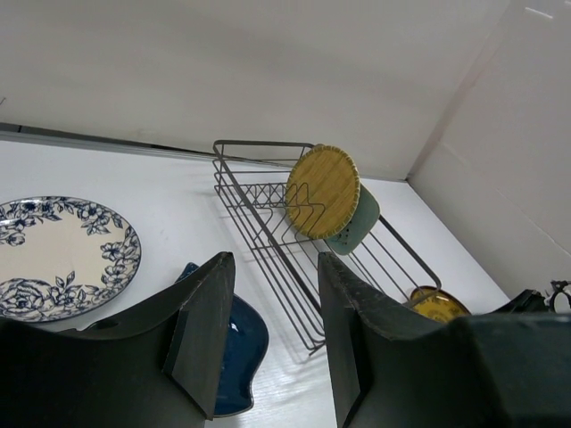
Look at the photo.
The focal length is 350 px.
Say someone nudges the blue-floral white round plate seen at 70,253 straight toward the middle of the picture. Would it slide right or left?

Right

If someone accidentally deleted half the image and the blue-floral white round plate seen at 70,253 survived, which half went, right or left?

Right

